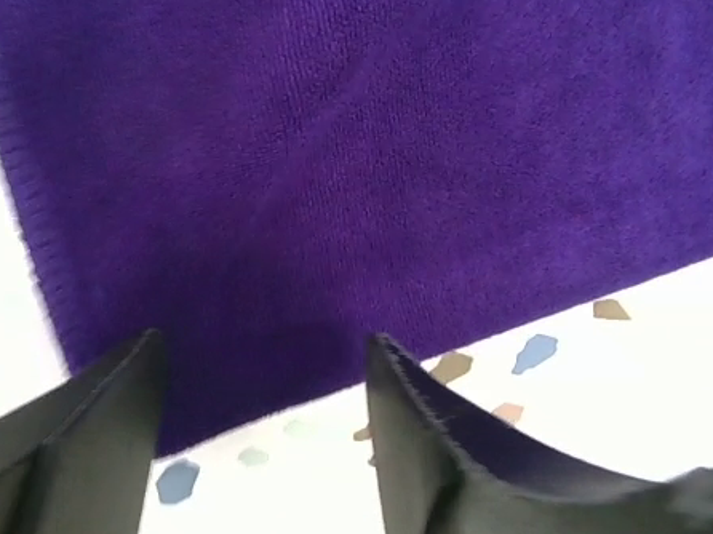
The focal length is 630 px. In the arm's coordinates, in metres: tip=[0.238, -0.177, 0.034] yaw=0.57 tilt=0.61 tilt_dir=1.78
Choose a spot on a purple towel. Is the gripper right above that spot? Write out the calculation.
Purple towel: pixel (315, 101)
Where the gripper would land: (245, 310)
Offset right in the image ~ 0.018 m
Offset up in the image ~ 0.055 m
Image right, in the arm's axes = (cos(yaw), sin(yaw)) = (cos(0.57), sin(0.57)) = (0.842, 0.540)
Image up, in the arm's axes = (-sin(yaw), cos(yaw)) = (-0.540, 0.842)
Move = offset right * image right + offset up * image up = 0.018 * (0.842, 0.540) + 0.055 * (-0.540, 0.842) = (-0.015, 0.056) m
New position = tip + move = (0.238, -0.177) + (-0.015, 0.056) = (0.223, -0.121) m
Distance to move = sqrt((-0.015)**2 + 0.056**2) = 0.058 m
Lined up (within 0.02 m)? 0.058 >= 0.02, so no
